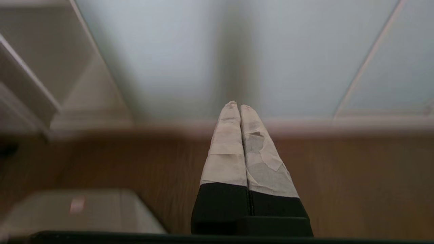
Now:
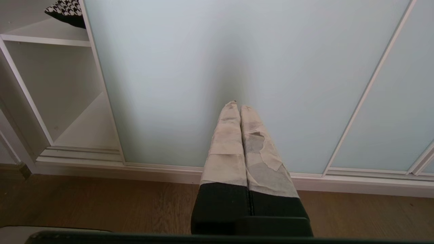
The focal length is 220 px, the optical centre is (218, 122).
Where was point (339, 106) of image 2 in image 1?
[355, 52]
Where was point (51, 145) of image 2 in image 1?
[60, 111]
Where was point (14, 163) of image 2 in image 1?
[31, 131]
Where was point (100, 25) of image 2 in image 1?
out of view
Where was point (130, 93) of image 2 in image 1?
[126, 54]
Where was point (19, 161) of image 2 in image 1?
[35, 129]
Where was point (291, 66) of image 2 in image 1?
[301, 9]
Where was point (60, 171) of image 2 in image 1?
[75, 135]
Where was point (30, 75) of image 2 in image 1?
[19, 41]
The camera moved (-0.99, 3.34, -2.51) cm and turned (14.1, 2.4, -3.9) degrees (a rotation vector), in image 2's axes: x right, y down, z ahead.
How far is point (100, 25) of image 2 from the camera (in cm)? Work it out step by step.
Match in image 1: out of view, so can't triangulate
Estimated depth ≈ 55.9 cm
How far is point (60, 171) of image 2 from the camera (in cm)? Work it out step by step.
Match in image 1: (75, 135)
Lens distortion: small
With the camera's turn undone = (75, 135) rotated by (-14.1, -2.4, 3.9) degrees = (53, 181)
Disparity in y = 181 - 171 = 10 px
Pixels from centre = 181 - 122 = 59 px
Depth = (focal length * move down - pixels from centre * move ahead) / disparity = (220 * 3.34 - 59 * (-2.51)) / 10 = (734.8 - (-148.09)) / 10 = 882.89 / 10 = 88.3 cm
